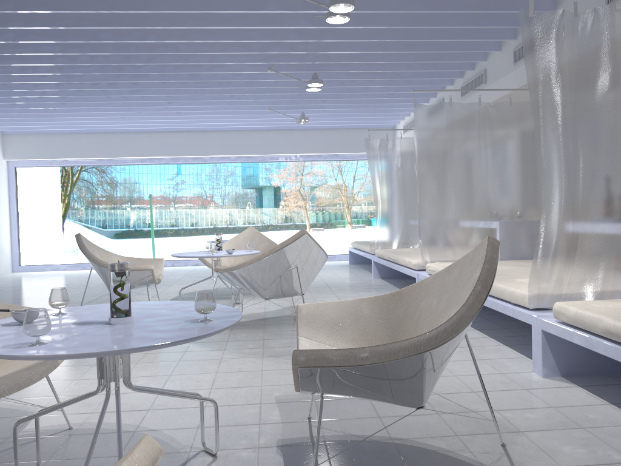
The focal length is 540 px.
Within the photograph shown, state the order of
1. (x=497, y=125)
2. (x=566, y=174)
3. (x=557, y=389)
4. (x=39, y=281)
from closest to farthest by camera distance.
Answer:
(x=557, y=389)
(x=566, y=174)
(x=497, y=125)
(x=39, y=281)

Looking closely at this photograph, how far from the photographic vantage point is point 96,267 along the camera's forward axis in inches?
184

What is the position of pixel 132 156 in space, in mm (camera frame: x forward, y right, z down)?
(9628, -3186, -1373)

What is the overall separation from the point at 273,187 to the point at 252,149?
1906mm

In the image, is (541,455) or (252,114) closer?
(541,455)

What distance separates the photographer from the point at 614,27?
2.71m

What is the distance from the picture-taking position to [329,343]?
7.11 ft

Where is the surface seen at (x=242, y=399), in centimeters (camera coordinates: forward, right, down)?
(252, -32, 78)

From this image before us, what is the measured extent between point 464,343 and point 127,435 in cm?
219

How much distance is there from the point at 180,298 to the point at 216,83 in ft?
9.61

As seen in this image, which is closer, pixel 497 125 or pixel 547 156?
pixel 547 156

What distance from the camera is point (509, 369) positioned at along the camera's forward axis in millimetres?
2879

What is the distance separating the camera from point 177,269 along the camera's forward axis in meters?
9.41

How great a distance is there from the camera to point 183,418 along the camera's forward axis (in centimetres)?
230

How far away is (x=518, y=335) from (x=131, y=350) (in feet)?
9.86

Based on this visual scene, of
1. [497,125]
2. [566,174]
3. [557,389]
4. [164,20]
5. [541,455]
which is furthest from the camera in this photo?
[497,125]

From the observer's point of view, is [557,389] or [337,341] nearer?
[337,341]

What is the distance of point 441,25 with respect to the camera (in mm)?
4646

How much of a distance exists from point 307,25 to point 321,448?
143 inches

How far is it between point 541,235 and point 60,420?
8.12 feet

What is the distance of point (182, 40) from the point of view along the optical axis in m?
4.83

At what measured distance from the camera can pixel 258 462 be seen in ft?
6.11

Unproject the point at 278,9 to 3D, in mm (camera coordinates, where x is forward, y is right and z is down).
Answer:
(4193, -248, -1742)
